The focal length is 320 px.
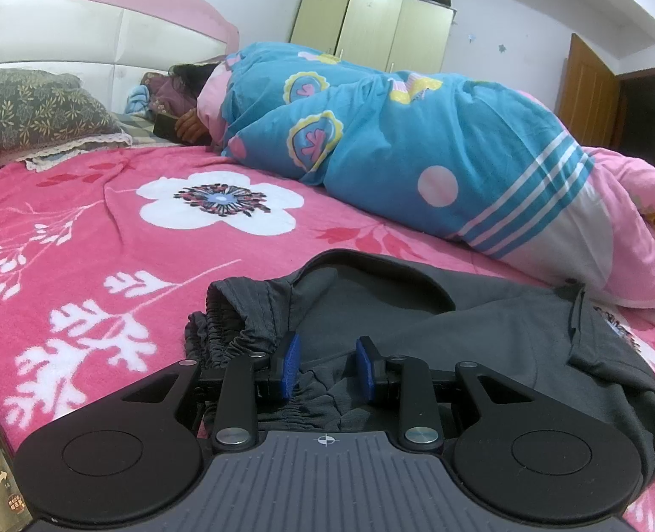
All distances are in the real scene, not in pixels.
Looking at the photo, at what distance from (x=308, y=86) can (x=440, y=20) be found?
1708 mm

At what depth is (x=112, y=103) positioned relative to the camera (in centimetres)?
68.4

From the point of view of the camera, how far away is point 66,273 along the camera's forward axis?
169 millimetres

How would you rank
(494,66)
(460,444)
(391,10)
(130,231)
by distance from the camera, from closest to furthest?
(460,444) → (130,231) → (391,10) → (494,66)

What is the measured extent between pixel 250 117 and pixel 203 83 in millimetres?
324

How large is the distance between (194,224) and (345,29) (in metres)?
2.013

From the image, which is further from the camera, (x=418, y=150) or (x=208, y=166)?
(x=208, y=166)

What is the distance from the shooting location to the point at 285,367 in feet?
0.334

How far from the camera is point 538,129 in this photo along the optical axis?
334 millimetres

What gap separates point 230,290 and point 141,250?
0.440 feet

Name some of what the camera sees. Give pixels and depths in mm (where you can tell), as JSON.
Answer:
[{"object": "wardrobe", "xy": [369, 32], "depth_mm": 1631}, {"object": "patterned pillow", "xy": [37, 112]}, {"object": "wooden door", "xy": [590, 87]}, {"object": "pink flowered bedspread", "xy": [113, 244], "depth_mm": 224}]

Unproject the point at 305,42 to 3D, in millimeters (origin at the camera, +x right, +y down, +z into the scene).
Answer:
(-143, -1487, 1742)

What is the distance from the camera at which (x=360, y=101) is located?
0.498 m

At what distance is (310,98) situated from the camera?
0.530 m

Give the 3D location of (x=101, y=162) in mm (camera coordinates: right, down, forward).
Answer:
(-391, -180, 429)

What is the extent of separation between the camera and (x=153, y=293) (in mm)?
184

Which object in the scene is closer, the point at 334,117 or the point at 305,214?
the point at 305,214

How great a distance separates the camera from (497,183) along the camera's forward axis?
0.365 metres
